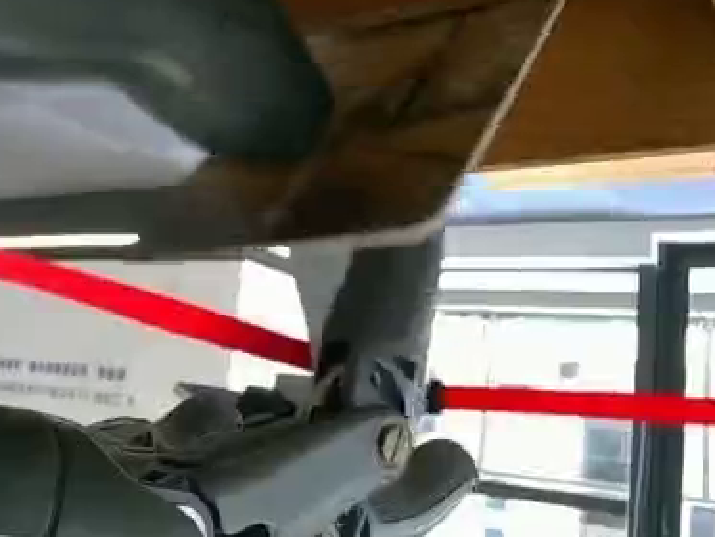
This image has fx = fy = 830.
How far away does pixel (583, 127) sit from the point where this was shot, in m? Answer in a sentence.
I'd say 0.14 m.
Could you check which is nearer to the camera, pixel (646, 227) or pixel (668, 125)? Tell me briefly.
pixel (668, 125)
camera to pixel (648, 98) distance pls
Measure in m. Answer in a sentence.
Its depth is about 0.14 m.
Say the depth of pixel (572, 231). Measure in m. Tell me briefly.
Approximately 3.31 m.
